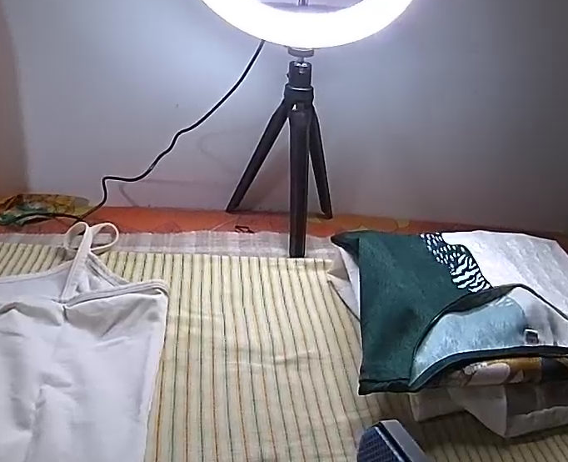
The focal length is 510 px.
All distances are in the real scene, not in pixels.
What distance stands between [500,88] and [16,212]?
2.145 feet

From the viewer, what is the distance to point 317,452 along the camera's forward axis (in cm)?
31.5

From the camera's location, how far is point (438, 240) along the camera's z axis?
488mm

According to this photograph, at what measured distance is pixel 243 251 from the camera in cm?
54.3

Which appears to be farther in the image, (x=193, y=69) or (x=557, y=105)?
(x=557, y=105)

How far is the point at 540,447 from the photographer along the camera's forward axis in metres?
0.336

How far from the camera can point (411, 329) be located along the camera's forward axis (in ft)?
1.224

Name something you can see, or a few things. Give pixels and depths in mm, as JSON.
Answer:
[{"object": "tripod", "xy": [301, 123], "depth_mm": 549}, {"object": "bare cloth", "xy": [265, 458], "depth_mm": 305}]

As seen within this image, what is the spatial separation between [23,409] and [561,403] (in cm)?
40.9

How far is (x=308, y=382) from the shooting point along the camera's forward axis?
14.80 inches

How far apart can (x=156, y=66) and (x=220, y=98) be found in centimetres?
8.3

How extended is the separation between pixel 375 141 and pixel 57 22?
0.410m

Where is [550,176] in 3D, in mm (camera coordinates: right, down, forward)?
(418, -88, 712)

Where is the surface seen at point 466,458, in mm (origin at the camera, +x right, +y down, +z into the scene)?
(139, 152, 324)

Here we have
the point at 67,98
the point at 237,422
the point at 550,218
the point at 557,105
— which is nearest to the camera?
the point at 237,422

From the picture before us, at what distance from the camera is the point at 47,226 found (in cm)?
55.5

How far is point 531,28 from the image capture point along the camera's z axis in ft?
2.000

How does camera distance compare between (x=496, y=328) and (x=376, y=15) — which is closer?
(x=496, y=328)
